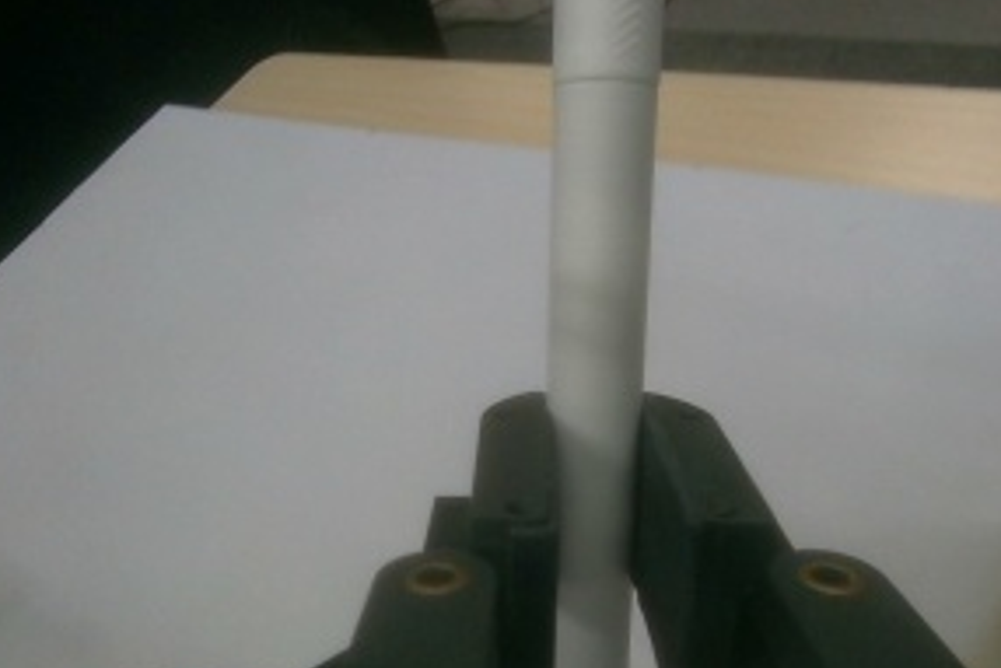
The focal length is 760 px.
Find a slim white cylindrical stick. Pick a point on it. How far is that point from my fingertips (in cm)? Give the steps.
Where the fingertips would meet: at (584, 450), depth: about 11.2 cm
Slim white cylindrical stick: at (600, 337), depth: about 8.6 cm
Ahead = object depth - fingertip depth = 8.6 - 11.2 = -2.6 cm
Right of the fingertips: about 0.0 cm
Down from the fingertips: about -1.4 cm
Distance = sqrt(ahead^2 + right^2 + down^2) = sqrt((-2.6)^2 + 0.0^2 + (-1.4)^2) = 3.0 cm
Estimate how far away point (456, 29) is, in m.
1.84
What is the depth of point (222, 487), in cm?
31.5
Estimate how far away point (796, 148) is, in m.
0.36
